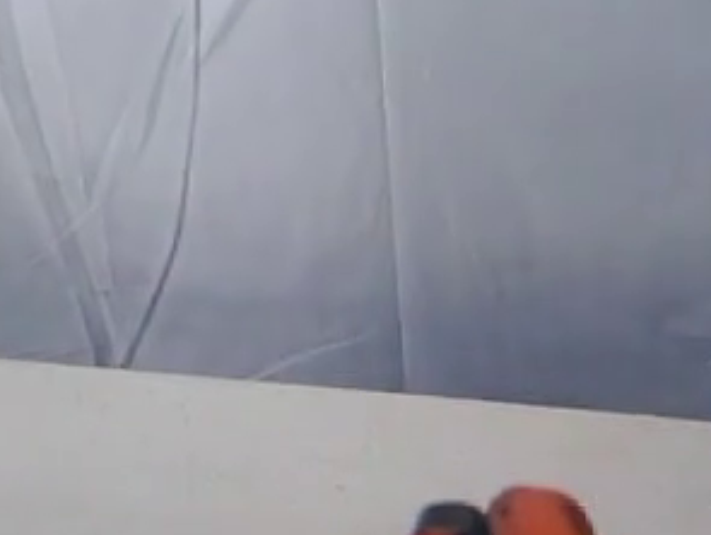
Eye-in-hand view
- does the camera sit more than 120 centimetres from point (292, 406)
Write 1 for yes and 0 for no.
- 0
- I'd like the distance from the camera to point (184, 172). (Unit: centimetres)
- 95.9 centimetres
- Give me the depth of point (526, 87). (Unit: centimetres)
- 83.1 centimetres
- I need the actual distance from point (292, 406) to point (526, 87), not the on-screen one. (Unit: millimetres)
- 274 millimetres
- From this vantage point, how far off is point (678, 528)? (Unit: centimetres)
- 64.3 centimetres
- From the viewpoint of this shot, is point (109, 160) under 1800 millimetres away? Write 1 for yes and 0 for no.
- 1
